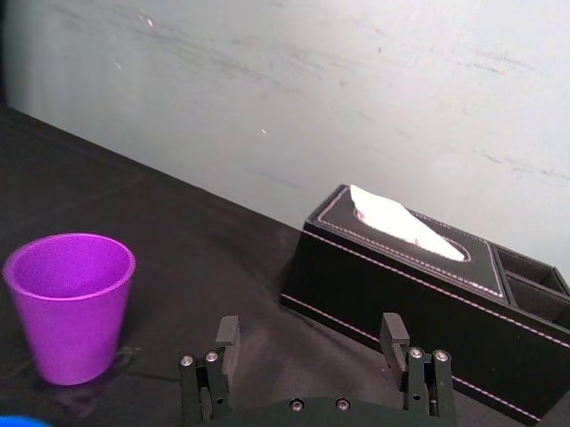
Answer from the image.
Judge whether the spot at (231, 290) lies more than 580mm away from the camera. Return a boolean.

False

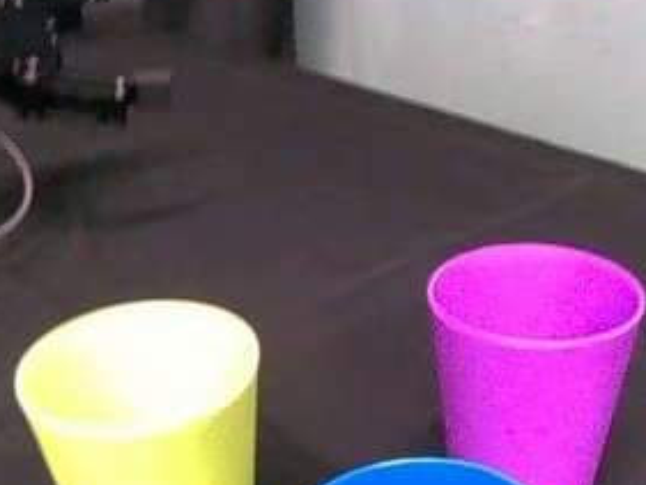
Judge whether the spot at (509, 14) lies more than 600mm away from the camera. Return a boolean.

True

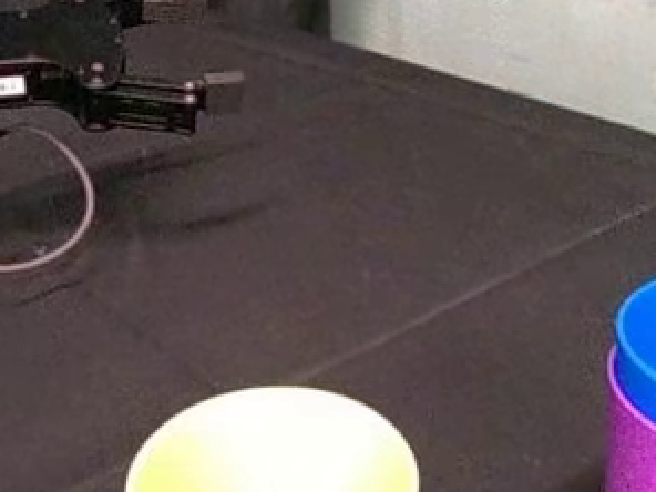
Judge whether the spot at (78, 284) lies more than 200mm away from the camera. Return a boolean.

True

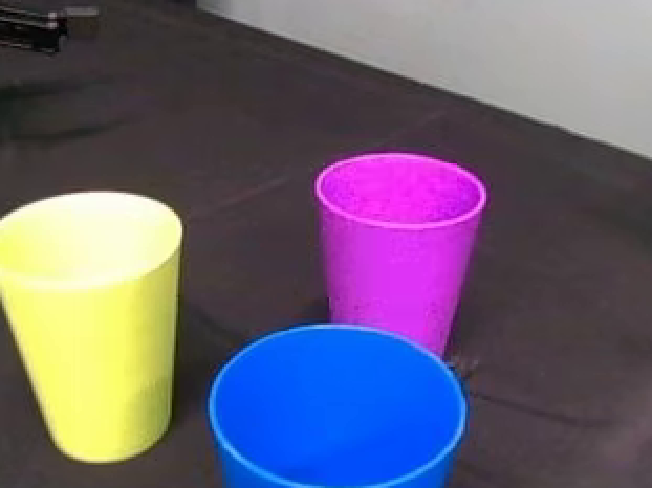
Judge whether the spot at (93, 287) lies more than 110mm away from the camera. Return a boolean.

True

